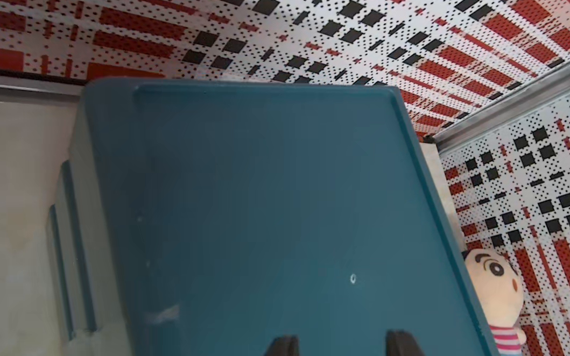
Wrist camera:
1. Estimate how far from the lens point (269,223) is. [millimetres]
Approx. 156 millimetres.
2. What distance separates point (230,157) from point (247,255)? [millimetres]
Approx. 38 millimetres.
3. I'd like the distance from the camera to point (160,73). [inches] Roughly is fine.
Approx. 16 inches.
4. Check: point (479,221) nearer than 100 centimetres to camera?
Yes.
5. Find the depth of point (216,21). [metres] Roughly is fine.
Approx. 0.34 metres.
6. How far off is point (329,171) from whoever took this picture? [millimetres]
Approx. 183 millimetres.
